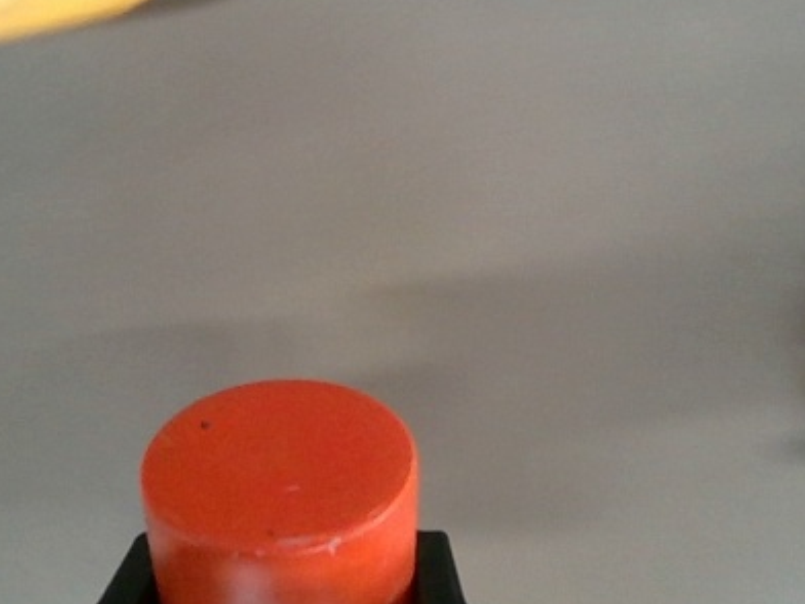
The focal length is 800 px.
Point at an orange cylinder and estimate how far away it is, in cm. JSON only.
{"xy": [280, 485], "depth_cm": 12.2}
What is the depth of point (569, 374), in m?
0.202
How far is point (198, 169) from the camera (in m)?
0.177
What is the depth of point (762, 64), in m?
0.166
